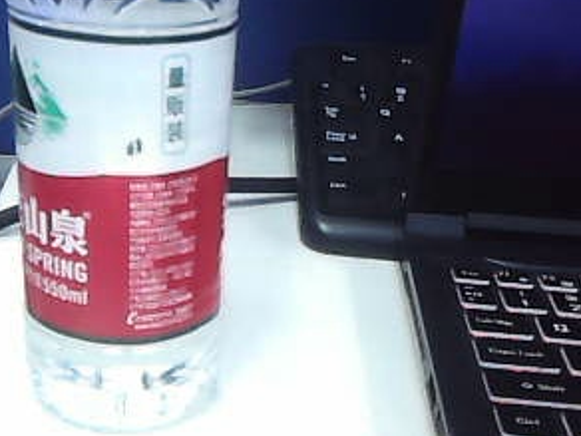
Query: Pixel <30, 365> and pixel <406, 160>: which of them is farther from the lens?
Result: Pixel <406, 160>.
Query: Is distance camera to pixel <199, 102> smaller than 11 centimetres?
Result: No.
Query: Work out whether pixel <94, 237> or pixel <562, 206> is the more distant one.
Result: Pixel <562, 206>.
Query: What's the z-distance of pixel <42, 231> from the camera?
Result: Roughly 25.1 centimetres.
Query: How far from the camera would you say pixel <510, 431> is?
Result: Roughly 26.1 centimetres.
